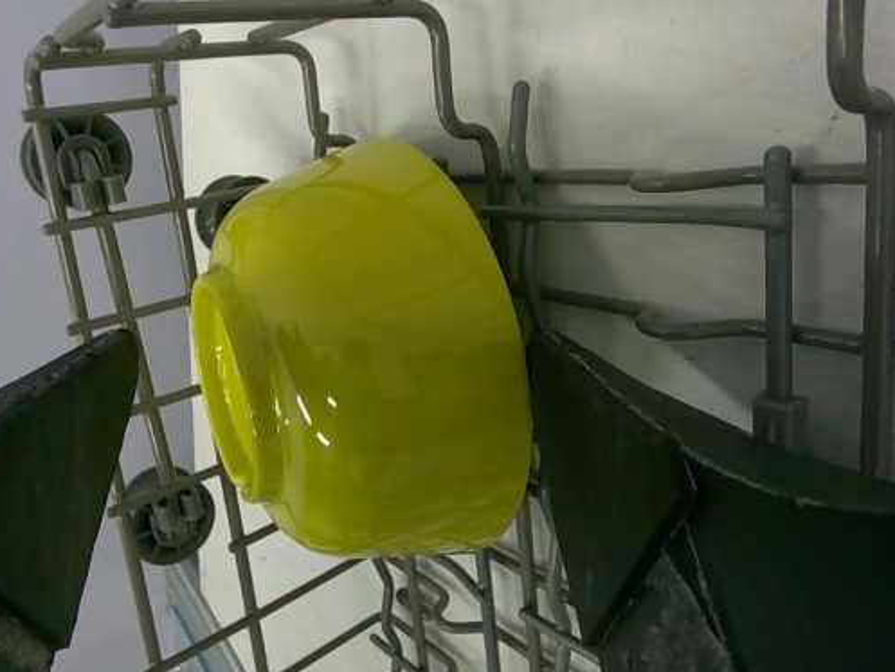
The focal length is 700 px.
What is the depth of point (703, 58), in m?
0.125
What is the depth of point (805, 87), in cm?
11.2
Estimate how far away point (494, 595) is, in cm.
21.2
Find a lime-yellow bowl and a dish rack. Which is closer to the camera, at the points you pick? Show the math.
Lime-yellow bowl: at (359, 339), depth ≈ 12.3 cm
Dish rack: at (74, 152), depth ≈ 17.3 cm
Comparison: 12.3 < 17.3
Closer to the camera: lime-yellow bowl
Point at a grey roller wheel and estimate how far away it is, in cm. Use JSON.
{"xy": [175, 525], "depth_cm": 21.5}
